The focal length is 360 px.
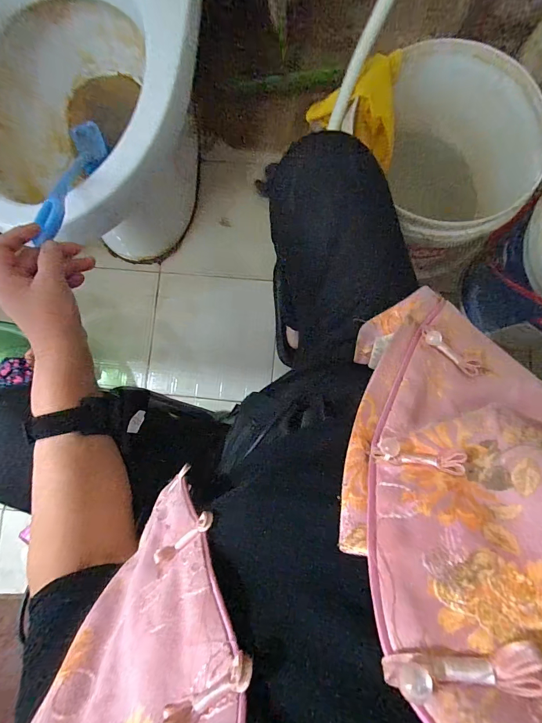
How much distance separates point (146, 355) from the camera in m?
0.87

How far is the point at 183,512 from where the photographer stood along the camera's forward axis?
0.828 ft

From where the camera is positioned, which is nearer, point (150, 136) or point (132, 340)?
point (150, 136)

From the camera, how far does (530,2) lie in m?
0.80

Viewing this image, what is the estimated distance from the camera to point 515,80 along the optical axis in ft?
1.76

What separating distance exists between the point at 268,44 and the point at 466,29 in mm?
428

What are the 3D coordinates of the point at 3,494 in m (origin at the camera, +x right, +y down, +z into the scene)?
(-0.307, 0.152, 0.409)

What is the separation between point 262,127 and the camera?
88.8 centimetres

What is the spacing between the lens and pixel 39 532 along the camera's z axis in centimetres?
30.6

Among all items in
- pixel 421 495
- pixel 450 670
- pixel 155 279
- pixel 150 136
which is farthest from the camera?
pixel 155 279

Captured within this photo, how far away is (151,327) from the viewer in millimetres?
876

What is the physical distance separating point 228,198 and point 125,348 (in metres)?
0.44

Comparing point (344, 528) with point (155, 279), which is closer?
point (344, 528)

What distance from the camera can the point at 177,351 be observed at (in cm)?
85.0

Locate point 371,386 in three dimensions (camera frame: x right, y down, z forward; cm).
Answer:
(6.2, 1.6, 22.1)

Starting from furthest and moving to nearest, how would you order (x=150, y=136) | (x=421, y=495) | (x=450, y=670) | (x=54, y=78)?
1. (x=54, y=78)
2. (x=150, y=136)
3. (x=421, y=495)
4. (x=450, y=670)

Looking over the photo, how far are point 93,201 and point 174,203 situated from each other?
393mm

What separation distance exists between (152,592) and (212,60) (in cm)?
97.1

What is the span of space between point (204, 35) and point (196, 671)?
3.301ft

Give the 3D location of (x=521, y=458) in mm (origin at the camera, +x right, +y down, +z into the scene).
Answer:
(117, 45, 167)

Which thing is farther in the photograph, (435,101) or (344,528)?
(435,101)

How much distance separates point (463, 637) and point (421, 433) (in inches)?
3.74

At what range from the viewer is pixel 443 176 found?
0.71 m
